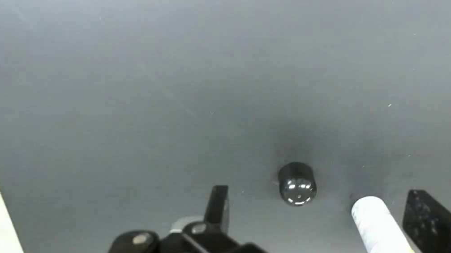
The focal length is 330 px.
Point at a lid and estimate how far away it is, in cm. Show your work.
Location: (298, 184)
Edges: (292, 162), (301, 205)
Apparent size = sqrt((301 - 292)^2 + (205 - 162)^2) = 44 px
Actual size: about 6.3 cm
Depth = focal length * actual size / apparent size = 330 * 6.3 / 44 = 47.2 cm
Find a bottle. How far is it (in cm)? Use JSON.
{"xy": [382, 234], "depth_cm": 42.0}
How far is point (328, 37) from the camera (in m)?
0.404
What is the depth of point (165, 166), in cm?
48.7
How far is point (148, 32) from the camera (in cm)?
40.5
